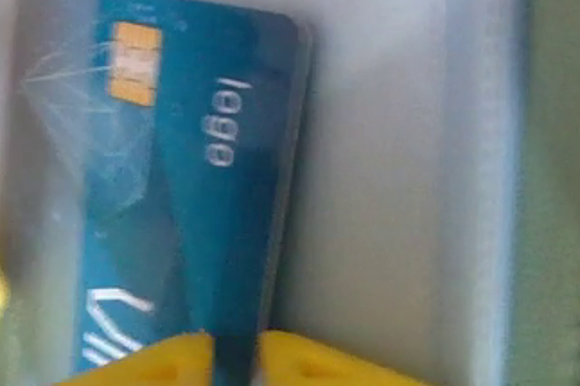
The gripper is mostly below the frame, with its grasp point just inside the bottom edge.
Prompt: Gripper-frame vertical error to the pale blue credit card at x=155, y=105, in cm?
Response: 3.0 centimetres up

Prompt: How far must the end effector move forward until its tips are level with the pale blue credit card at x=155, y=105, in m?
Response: 0.019 metres

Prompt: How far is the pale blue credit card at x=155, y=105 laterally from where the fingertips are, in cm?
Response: 1.2 centimetres left

